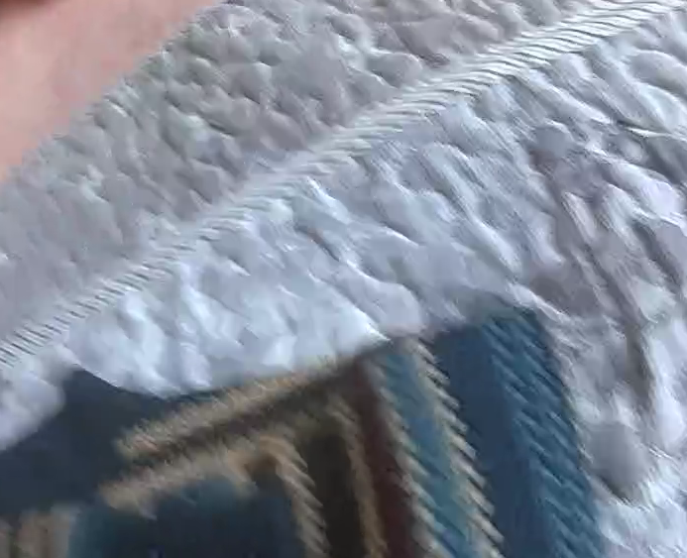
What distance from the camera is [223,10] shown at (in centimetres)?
32.6

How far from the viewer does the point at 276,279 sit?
224mm

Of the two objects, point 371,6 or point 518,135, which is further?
point 371,6

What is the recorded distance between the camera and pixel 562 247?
17.7 cm

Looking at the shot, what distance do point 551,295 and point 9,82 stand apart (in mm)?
509

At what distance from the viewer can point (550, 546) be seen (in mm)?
127

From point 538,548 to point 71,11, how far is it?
1.773 ft

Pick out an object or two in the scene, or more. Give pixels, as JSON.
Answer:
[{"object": "striped garment", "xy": [453, 462]}]

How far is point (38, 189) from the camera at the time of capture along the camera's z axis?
353 mm

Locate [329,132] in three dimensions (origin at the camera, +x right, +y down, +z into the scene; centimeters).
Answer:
(-0.4, -5.9, 24.3)

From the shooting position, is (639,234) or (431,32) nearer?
(639,234)

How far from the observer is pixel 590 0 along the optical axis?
0.698 feet

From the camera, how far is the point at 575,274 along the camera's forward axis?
172mm

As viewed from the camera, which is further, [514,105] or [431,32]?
[431,32]

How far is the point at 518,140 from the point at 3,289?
0.969ft

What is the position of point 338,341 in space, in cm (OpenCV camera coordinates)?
(-0.2, 2.0, 19.8)

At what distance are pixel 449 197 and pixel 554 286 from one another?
4.9 centimetres

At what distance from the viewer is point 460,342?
0.160 m
